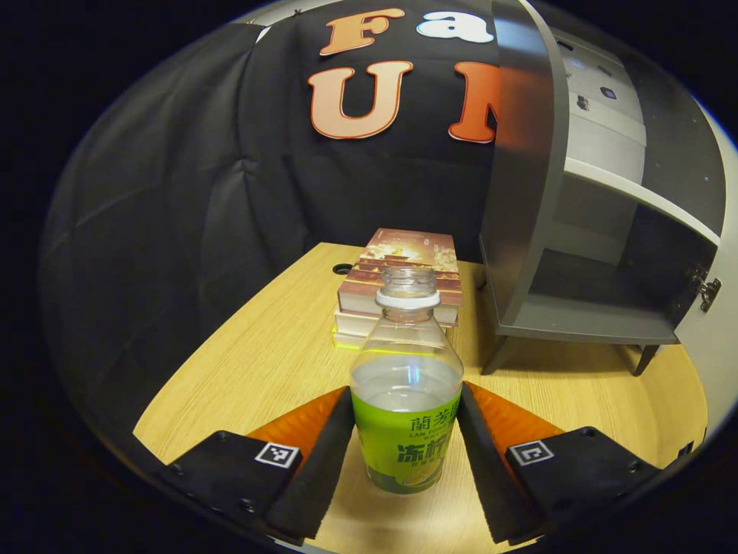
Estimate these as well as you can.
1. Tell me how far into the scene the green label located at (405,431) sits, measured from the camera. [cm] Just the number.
10.2
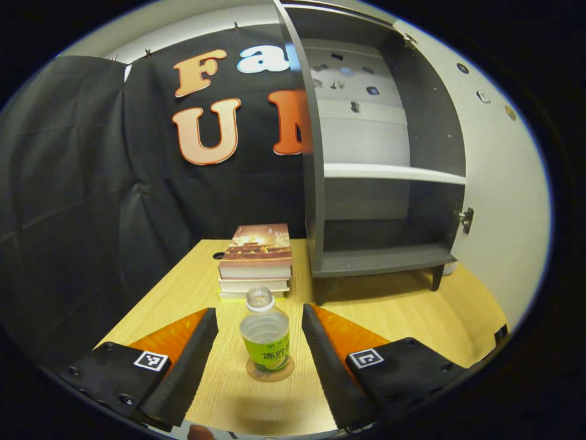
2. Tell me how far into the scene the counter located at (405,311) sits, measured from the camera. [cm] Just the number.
36.5
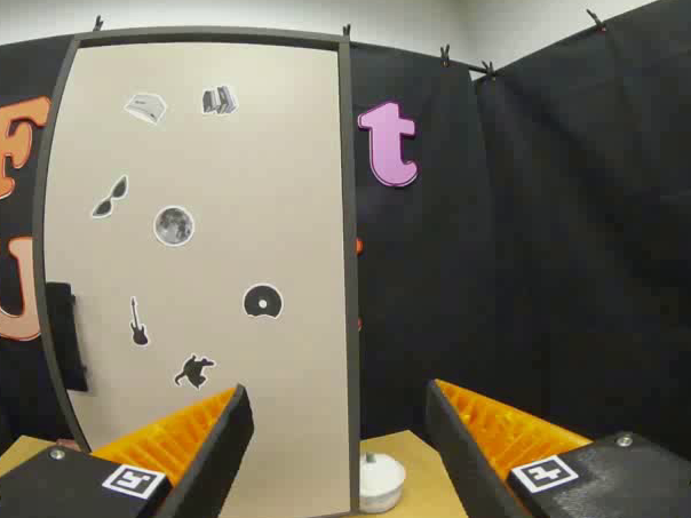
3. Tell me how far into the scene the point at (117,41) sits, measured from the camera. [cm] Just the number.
34.1
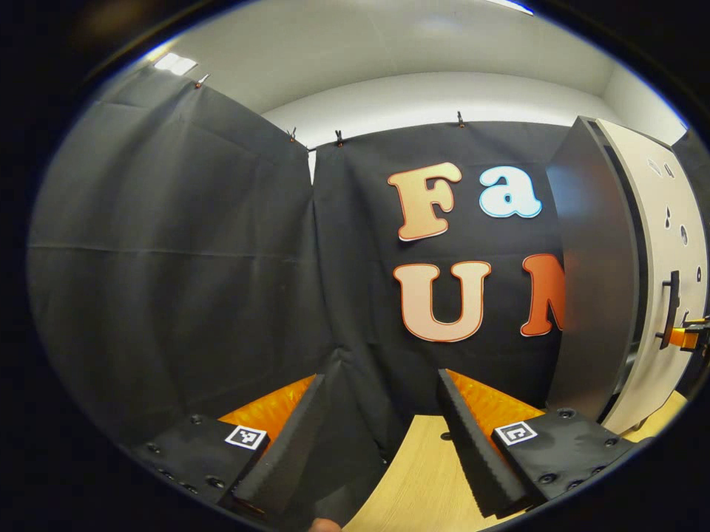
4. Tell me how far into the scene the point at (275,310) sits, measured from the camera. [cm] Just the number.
68.0
